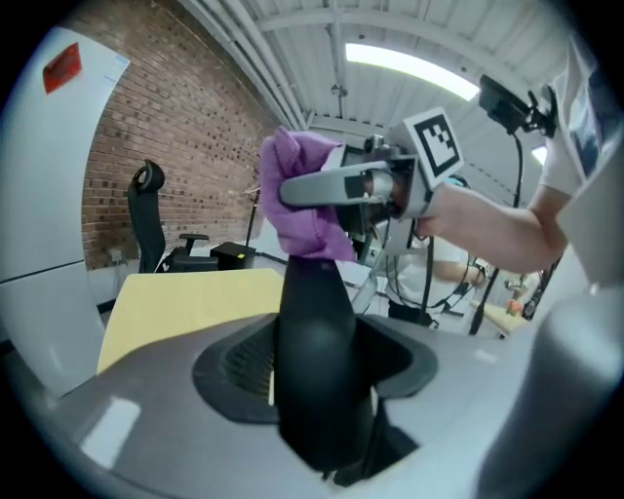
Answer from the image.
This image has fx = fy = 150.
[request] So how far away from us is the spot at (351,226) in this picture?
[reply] about 187 mm
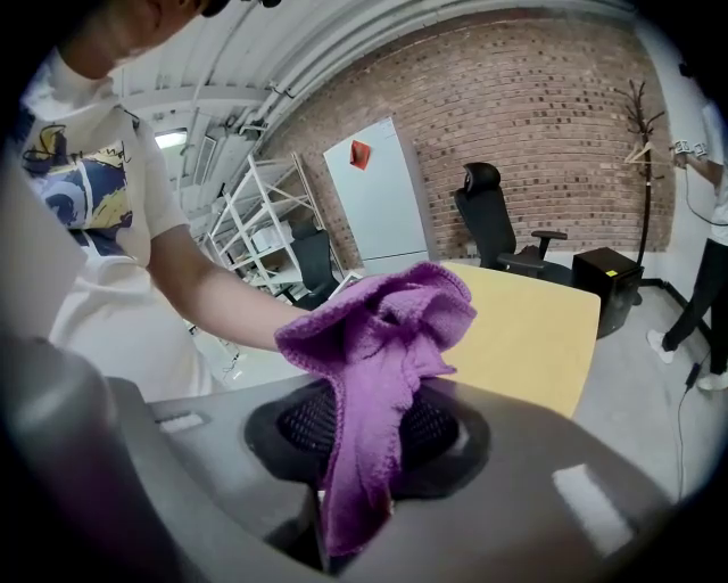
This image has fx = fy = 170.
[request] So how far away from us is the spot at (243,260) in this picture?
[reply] about 2595 mm
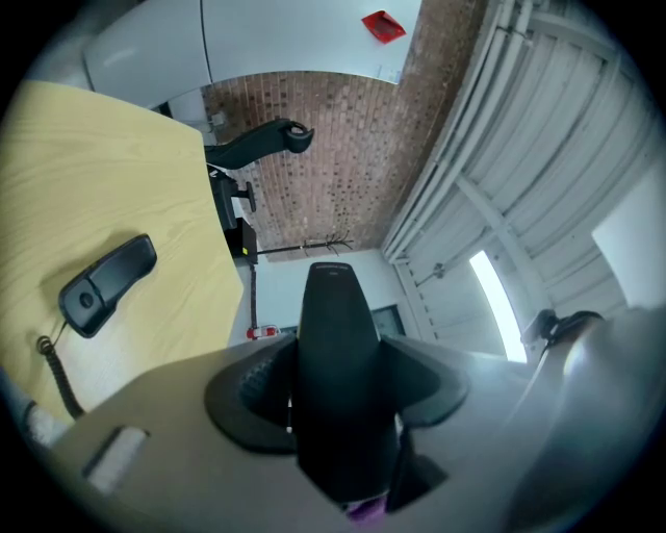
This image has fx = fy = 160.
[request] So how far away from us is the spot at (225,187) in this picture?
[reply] about 587 mm
